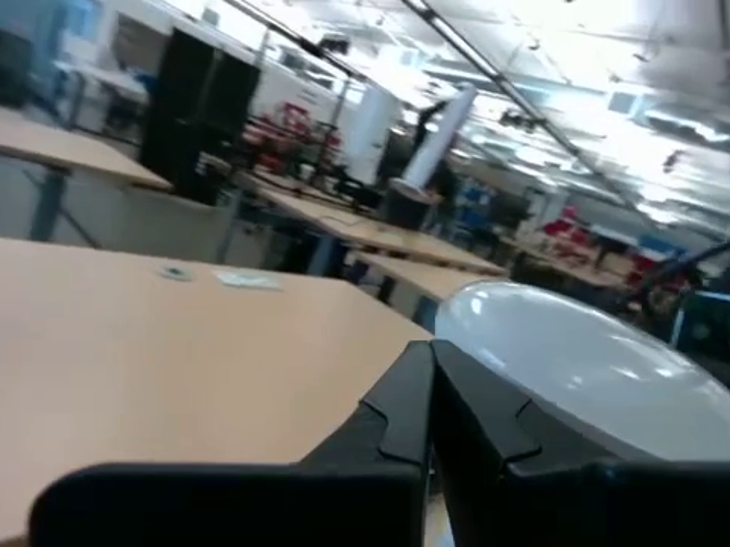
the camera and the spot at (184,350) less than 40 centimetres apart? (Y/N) N
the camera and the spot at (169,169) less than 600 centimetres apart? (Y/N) Y
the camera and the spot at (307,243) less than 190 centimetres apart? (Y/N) N
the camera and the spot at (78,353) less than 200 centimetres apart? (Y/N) Y
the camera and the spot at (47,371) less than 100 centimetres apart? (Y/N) Y
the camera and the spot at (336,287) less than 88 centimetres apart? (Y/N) N
